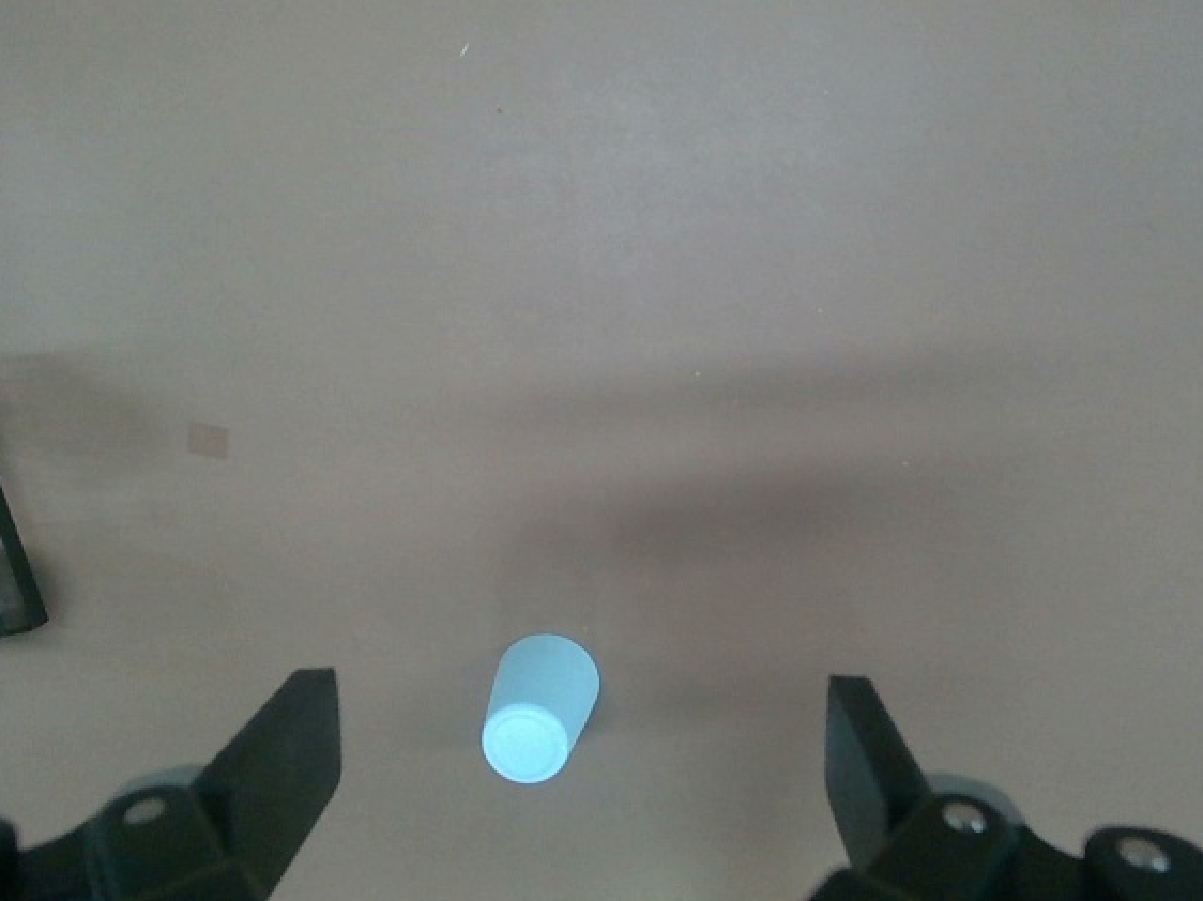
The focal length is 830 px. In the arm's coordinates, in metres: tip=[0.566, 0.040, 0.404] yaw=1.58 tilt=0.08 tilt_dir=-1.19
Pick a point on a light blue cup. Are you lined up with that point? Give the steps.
Light blue cup: pixel (538, 711)
Where the gripper would land: (666, 392)
Gap right in the image ≈ -0.080 m
Gap up in the image ≈ -0.194 m
Image right, in the arm's axes = (cos(yaw), sin(yaw)) = (cos(1.58), sin(1.58)) = (-0.009, 1.000)
Image up, in the arm's axes = (-sin(yaw), cos(yaw)) = (-1.000, -0.009)
Move = gap right * image right + gap up * image up = -0.080 * (-0.009, 1.000) + (-0.194) * (-1.000, -0.009) = (0.195, -0.078) m
Target = tip + move = (0.566, 0.040) + (0.195, -0.078) = (0.761, -0.038) m
Distance to move = sqrt(0.195^2 + (-0.078)^2) = 0.210 m
Lined up (within 0.02 m)? 0.210 >= 0.02, so no
